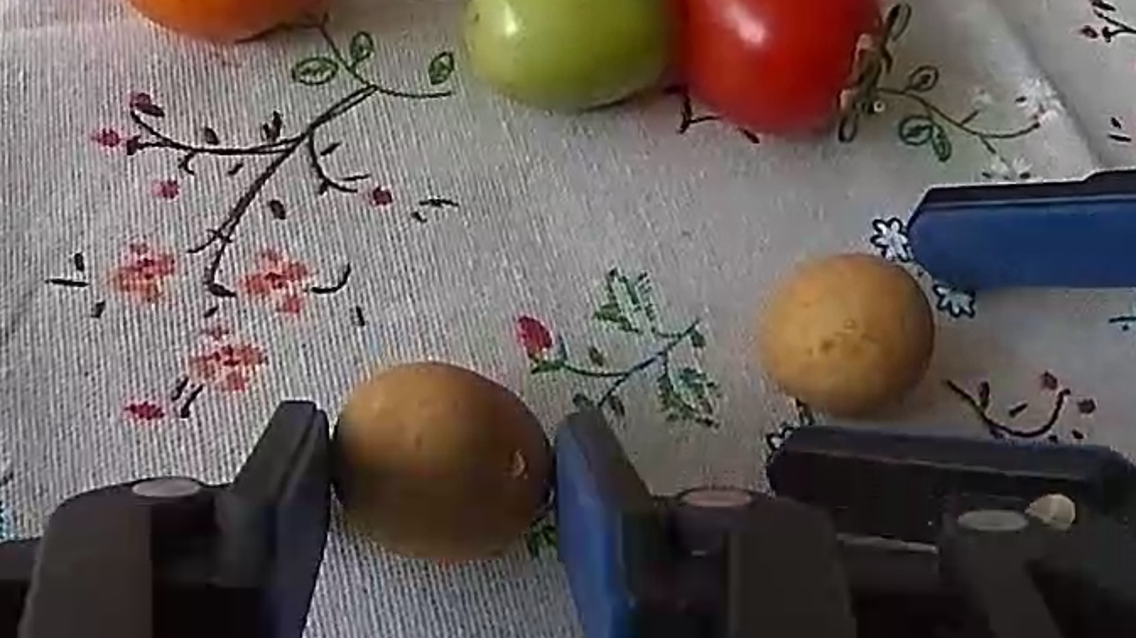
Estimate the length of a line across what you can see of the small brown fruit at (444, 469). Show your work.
Physical size ≈ 2.5 cm
Edges: (437, 364), (452, 562)
Apparent size = √((452 - 437)² + (562 - 364)²) = 199 px
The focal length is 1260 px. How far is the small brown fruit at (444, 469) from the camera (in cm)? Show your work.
Distance from the camera = focal length × physical size / apparent size = 1260 × 2.5 / 199 = 15.8 cm
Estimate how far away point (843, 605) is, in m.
0.08
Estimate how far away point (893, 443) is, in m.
0.16
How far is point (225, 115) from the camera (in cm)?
20.3
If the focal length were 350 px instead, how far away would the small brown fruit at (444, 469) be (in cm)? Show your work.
Distance from the camera = focal length × physical size / apparent size = 350 × 2.5 / 199 = 4.4 cm
